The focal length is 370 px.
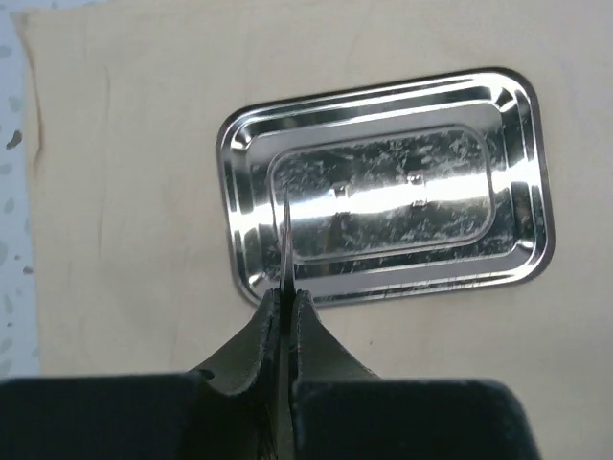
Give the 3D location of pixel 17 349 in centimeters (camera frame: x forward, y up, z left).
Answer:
(32.8, -10.3, 26.2)

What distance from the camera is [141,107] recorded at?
1.015ft

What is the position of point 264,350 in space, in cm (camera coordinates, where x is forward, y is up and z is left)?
(8.7, -2.7, 1.1)

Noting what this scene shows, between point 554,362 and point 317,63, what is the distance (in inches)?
11.68

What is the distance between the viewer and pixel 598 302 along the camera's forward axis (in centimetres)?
28.0

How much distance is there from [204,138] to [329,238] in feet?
0.43

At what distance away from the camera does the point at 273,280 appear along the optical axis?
0.30 meters

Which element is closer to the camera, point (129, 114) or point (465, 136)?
point (465, 136)

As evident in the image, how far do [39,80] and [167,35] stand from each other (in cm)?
11.9

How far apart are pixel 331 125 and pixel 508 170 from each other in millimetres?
139

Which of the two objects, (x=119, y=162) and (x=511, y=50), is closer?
(x=511, y=50)

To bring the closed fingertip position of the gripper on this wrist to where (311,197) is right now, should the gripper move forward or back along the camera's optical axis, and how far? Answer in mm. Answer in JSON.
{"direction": "forward", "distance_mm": 149}

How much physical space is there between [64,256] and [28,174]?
78 mm

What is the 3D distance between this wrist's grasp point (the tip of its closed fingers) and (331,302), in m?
0.15

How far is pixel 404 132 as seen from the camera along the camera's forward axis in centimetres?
28.9

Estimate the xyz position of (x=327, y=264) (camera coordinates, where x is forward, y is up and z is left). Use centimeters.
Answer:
(29.8, -2.5, -1.1)

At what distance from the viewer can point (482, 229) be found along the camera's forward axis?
0.28 m

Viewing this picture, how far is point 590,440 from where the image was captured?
0.933 ft

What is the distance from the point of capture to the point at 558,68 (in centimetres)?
27.7

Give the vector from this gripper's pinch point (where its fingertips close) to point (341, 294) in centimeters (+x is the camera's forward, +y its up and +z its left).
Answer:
(14.9, -2.4, -3.1)

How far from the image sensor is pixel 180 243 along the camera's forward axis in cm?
31.0

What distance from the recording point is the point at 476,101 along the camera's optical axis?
0.928 feet

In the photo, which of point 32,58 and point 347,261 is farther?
point 32,58

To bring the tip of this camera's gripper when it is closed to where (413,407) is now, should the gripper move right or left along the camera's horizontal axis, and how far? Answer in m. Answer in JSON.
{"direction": "right", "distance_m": 0.017}

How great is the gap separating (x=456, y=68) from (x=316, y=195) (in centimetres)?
14.4
